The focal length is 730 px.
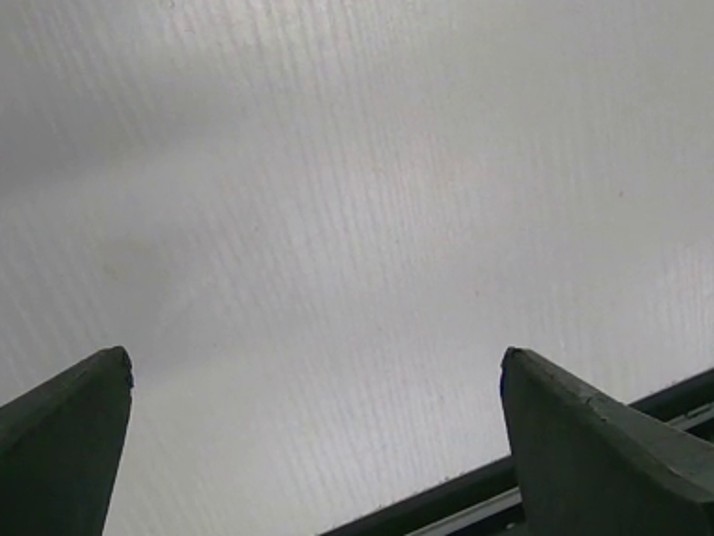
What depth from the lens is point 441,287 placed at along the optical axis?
0.276 metres

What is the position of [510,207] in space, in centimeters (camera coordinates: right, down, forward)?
(5.7, -2.2, 27.4)

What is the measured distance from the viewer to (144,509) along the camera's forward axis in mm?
266

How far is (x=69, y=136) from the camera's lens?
214 millimetres

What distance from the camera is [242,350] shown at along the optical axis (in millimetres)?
257

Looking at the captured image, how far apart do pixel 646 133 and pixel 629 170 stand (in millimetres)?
15

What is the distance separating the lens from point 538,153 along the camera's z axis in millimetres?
270

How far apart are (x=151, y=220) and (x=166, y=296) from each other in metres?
0.027

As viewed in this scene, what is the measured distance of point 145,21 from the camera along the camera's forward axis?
211mm

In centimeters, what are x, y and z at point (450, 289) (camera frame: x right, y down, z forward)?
(3.5, 0.8, 27.8)

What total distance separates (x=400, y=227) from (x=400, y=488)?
0.113 meters

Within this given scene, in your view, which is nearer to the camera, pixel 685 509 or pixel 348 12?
pixel 685 509

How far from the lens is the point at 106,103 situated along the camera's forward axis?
0.705 ft

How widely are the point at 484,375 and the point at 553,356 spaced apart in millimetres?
32

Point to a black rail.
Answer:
[504,475]

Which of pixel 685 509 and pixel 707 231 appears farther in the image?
pixel 707 231

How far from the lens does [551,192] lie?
0.277 meters

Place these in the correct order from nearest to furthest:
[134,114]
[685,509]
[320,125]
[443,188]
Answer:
[685,509], [134,114], [320,125], [443,188]
